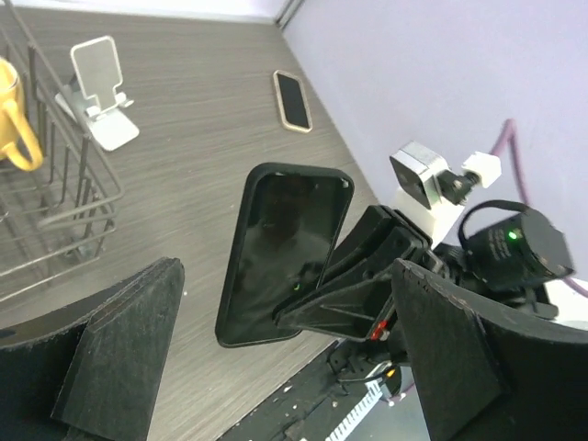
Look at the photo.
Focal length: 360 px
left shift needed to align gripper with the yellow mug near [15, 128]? yes
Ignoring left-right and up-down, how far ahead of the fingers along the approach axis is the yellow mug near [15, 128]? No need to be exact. 25 centimetres
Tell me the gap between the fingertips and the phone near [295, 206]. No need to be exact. 8 centimetres
